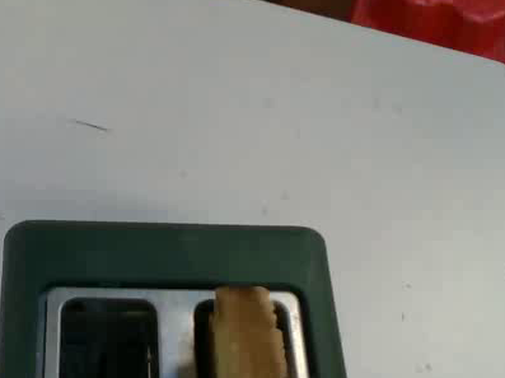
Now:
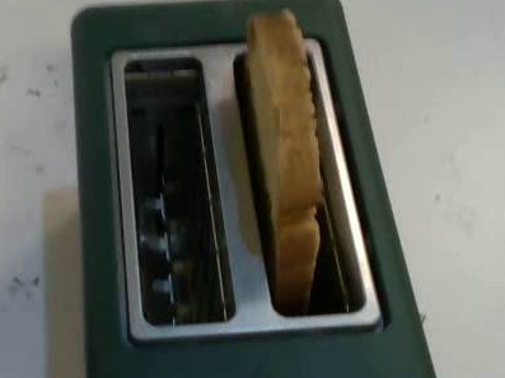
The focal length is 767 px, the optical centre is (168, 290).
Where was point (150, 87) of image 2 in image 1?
[93, 323]
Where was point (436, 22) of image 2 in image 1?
[417, 202]
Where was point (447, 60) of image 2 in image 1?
[427, 248]
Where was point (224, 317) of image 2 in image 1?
out of view
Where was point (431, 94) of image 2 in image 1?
[409, 286]
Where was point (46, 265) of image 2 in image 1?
out of view
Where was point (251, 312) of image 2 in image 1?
out of view
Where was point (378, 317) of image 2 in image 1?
out of view
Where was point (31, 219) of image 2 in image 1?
out of view
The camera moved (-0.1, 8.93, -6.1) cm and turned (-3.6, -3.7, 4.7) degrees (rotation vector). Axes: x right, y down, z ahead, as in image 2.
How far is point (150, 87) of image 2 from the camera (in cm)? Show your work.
In image 1: (93, 323)
Lens distortion: small
Without the rotation = (93, 323) rotated by (3.6, 3.7, -4.7) degrees = (144, 279)
Shift in y = 279 - 87 = 192 px
Pixels from centre = 279 - 290 = -11 px
Depth = (focal length × move down - pixels from centre × move ahead) / shift = (767 × 8.93 - (-11) × (-6.1)) / 192 = (6849.31 - 67.1) / 192 = 6782.21 / 192 = 35.3 cm
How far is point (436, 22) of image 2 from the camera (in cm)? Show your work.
In image 1: (417, 202)
Lens distortion: small
Without the rotation = (417, 202) rotated by (3.6, 3.7, -4.7) degrees = (465, 127)
Shift in y = 127 - 22 = 105 px
Pixels from centre = 127 - 290 = -163 px
Depth = (focal length × move down - pixels from centre × move ahead) / shift = (767 × 8.93 - (-163) × (-6.1)) / 105 = (6849.31 - 994.3) / 105 = 5855.01 / 105 = 55.8 cm
